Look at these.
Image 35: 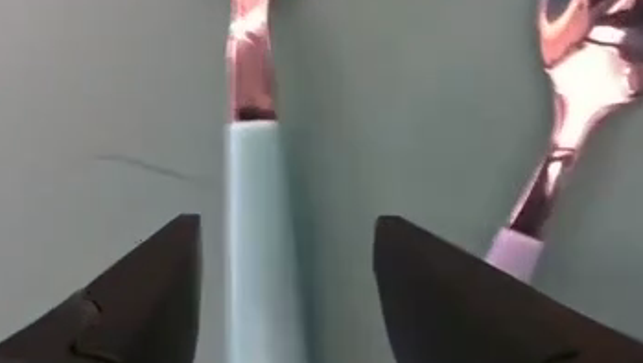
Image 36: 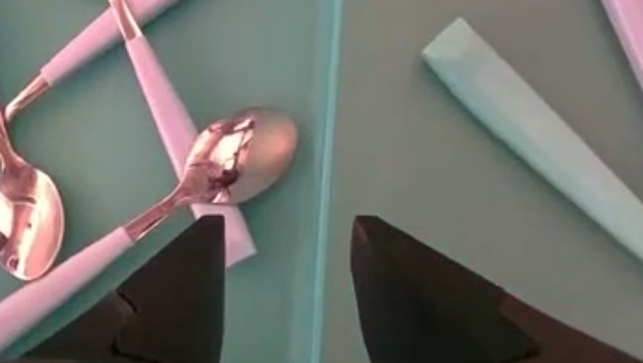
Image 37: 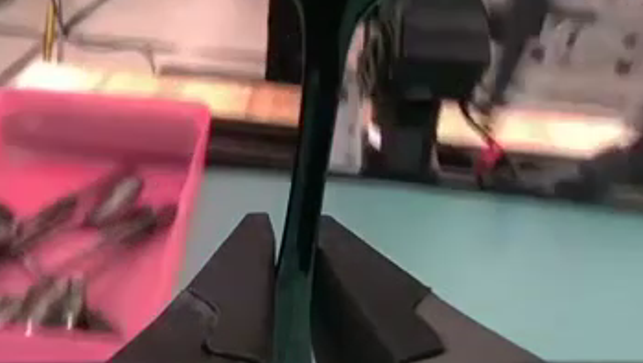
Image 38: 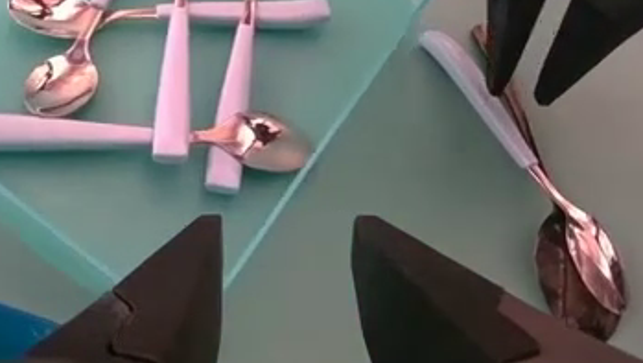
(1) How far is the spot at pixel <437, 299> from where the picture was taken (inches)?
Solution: 3.0 in
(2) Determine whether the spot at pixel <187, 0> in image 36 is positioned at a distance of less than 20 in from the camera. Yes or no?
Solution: yes
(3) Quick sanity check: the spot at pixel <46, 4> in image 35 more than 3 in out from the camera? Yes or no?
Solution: yes
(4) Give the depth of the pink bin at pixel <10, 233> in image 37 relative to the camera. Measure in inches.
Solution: 15.7 in
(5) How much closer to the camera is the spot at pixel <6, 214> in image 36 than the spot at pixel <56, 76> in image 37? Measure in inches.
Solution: 16.3 in
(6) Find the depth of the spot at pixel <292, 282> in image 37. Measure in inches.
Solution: 3.7 in
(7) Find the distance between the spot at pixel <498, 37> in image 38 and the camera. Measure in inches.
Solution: 10.4 in
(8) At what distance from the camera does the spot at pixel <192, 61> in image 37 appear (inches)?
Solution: 104.4 in
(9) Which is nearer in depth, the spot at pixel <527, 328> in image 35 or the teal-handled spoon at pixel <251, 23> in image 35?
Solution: the spot at pixel <527, 328> in image 35
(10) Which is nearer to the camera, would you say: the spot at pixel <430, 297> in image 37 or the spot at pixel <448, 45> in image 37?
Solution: the spot at pixel <430, 297> in image 37
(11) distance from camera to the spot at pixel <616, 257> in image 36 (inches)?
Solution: 8.3 in
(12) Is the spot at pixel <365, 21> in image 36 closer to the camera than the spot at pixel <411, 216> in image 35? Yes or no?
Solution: no
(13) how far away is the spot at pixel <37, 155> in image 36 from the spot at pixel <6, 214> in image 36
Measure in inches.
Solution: 1.0 in
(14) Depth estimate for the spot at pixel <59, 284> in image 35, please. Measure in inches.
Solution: 5.8 in
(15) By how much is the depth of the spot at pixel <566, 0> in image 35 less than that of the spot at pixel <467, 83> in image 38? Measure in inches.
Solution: 7.5 in
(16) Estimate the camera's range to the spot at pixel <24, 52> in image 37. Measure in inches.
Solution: 104.5 in
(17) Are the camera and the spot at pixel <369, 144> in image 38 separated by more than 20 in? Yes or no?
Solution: no
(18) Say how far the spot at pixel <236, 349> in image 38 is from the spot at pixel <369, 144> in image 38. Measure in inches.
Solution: 4.4 in
